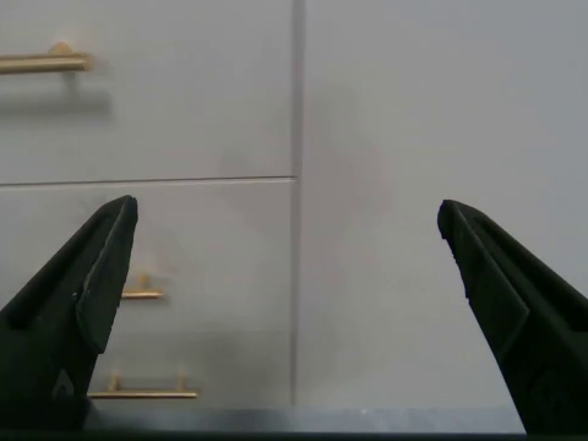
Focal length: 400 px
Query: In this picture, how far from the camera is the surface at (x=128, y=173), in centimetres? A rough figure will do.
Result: It's roughly 33 cm from the lens.
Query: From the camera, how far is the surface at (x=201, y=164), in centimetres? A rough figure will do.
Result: 33 cm or so.
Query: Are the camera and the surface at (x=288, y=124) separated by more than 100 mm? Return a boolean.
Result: true
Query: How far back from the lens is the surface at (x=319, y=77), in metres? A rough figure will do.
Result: Estimated at 0.29 m.
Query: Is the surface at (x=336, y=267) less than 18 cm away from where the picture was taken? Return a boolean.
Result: false
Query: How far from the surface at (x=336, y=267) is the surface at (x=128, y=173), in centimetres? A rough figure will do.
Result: Best guess: 23 cm.
